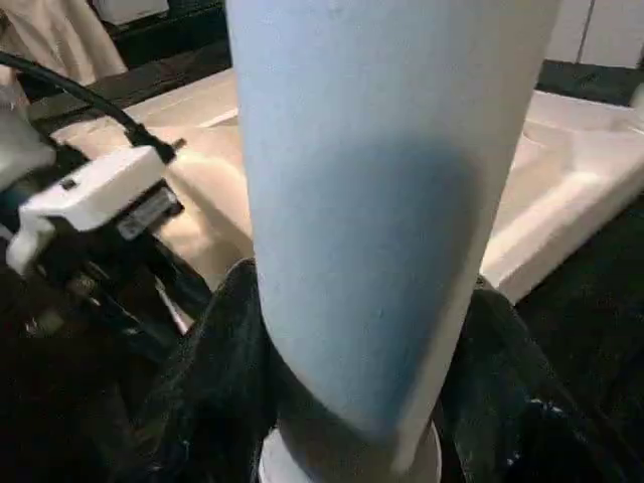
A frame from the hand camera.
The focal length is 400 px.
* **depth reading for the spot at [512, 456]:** 60 millimeters
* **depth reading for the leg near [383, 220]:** 52 millimeters
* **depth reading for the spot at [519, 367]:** 61 millimeters
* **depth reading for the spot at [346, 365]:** 66 millimeters
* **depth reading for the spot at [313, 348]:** 65 millimeters
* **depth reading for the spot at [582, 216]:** 248 millimeters
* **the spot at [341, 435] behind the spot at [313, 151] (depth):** 26 millimeters
